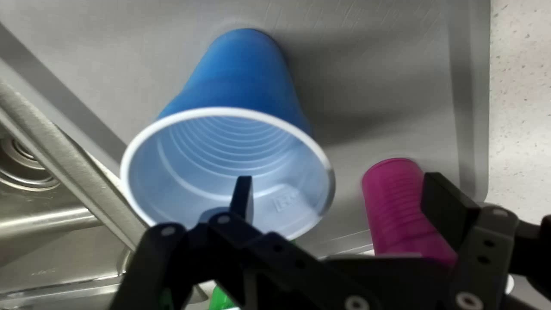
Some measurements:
### Checking: how far is the blue cup at (241,77) from my camera right now, in inches? Just the number.
5.4

### Which is at less depth: the point at (331,91) or the point at (242,91)?
point at (242,91)

### Calculate the distance from the point at (331,91) to the blue cup at (241,77). (Unit: inches) Just the number.
4.8

### Find the depth of the magenta cup at (389,203). (Unit: inches) Just the number.
10.2

### What depth would a depth sensor at the camera report for the point at (182,53), in inches? Just the number.
8.6

### So how far away from us is the point at (41,84) in this picture, in inches? Just the number.
8.7

